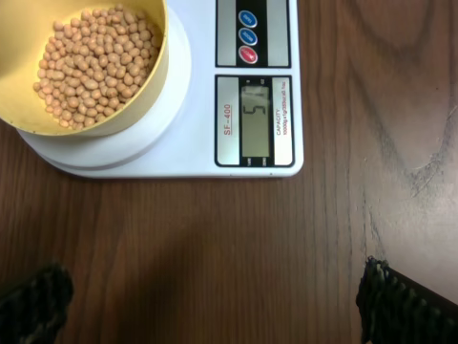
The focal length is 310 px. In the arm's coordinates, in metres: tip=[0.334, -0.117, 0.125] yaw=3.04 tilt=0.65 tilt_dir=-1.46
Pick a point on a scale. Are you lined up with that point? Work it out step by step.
Scale: pixel (218, 130)
Where the gripper would land if it went straight down: (242, 252)
Gap right in the picture ≈ -0.016 m
Gap up in the picture ≈ 0.083 m
Picture right, in the arm's axes = (cos(yaw), sin(yaw)) = (cos(3.04), sin(3.04)) = (-0.995, 0.101)
Picture up, in the arm's axes = (-sin(yaw), cos(yaw)) = (-0.101, -0.995)
Move = gap right × picture right + gap up × picture up = -0.016 × (-0.995, 0.101) + 0.083 × (-0.101, -0.995) = (0.008, -0.084) m
New position = tip + move = (0.334, -0.117) + (0.008, -0.084) = (0.342, -0.201) m
Distance to move = √(0.008² + (-0.084)²) = 0.084 m
Lined up (within 0.02 m)? 0.084 ≥ 0.02, so no
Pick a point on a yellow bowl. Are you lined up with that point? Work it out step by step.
Yellow bowl: pixel (11, 30)
Where the gripper would land if it went straight down: (242, 252)
Gap right in the picture ≈ -0.142 m
Gap up in the picture ≈ 0.138 m
Picture right, in the arm's axes = (cos(yaw), sin(yaw)) = (cos(3.04), sin(3.04)) = (-0.995, 0.101)
Picture up, in the arm's axes = (-sin(yaw), cos(yaw)) = (-0.101, -0.995)
Move = gap right × picture right + gap up × picture up = -0.142 × (-0.995, 0.101) + 0.138 × (-0.101, -0.995) = (0.127, -0.152) m
New position = tip + move = (0.334, -0.117) + (0.127, -0.152) = (0.461, -0.269) m
Distance to move = √(0.127² + (-0.152)²) = 0.198 m
Lined up (within 0.02 m)? 0.198 ≥ 0.02, so no
